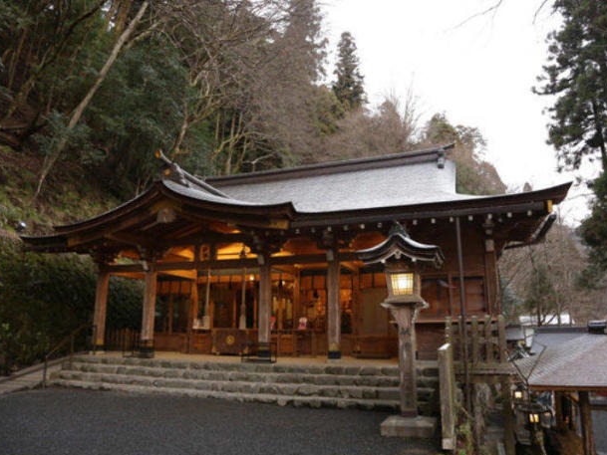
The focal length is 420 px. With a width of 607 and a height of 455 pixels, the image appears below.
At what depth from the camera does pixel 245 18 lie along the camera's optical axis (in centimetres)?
1651

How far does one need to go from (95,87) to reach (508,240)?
14.1 m

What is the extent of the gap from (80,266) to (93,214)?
3.63 m

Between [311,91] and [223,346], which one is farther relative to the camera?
[311,91]

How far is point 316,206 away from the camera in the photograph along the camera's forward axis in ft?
38.7

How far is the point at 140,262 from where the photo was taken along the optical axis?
12143 mm

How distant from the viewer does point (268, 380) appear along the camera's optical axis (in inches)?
354

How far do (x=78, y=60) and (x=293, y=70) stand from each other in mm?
10555

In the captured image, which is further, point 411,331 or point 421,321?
point 421,321

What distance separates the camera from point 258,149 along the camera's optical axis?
97.2 ft

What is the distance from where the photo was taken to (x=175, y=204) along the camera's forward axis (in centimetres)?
1077

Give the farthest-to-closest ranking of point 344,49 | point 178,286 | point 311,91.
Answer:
point 344,49
point 311,91
point 178,286

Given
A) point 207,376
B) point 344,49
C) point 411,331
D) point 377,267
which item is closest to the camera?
point 411,331

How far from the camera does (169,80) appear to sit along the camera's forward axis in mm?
18414

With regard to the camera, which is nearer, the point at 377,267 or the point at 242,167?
the point at 377,267

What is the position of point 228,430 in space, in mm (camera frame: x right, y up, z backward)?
(-1115, -3035, -6307)

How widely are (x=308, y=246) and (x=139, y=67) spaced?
37.9 ft

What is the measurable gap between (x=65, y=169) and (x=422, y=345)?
1610cm

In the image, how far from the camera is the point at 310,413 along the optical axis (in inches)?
292

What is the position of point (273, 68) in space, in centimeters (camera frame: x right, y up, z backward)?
(-154, 823, -2175)

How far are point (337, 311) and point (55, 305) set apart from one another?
8.58 metres

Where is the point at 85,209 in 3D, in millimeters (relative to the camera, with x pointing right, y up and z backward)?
(-8873, 732, -17248)

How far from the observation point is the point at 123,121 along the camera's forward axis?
17.1 meters
